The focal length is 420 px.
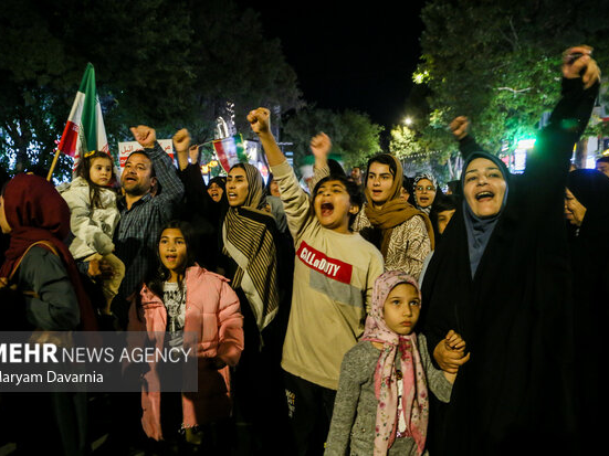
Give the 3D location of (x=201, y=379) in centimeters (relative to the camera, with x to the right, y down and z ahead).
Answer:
(-75, 110, 301)

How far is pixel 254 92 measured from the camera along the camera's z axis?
2873cm

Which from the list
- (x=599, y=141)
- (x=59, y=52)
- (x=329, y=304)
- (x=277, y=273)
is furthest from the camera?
(x=599, y=141)

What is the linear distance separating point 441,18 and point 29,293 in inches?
943

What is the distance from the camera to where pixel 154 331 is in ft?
9.90

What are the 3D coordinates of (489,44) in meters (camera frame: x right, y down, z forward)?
(7.81, -7.77, 17.81)

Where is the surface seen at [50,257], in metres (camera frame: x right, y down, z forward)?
(-1.60, 0.19, 2.58)

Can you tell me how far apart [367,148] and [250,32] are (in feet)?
142

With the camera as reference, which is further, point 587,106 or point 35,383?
point 35,383

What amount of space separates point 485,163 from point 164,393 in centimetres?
264

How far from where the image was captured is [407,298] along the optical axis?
239cm

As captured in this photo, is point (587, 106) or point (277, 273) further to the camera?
point (277, 273)

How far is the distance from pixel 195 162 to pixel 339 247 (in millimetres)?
2378

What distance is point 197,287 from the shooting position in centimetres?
311

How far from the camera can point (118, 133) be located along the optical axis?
48.8ft

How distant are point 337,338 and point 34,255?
1998 mm

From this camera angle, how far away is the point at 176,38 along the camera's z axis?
1458 cm

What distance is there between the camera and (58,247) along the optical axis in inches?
106

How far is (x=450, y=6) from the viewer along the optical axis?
19124 mm

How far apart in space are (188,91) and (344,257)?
17055 mm

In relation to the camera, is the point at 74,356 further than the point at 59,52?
No

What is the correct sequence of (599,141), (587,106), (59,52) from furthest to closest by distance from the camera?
(599,141)
(59,52)
(587,106)

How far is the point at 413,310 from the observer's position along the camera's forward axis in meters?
2.40
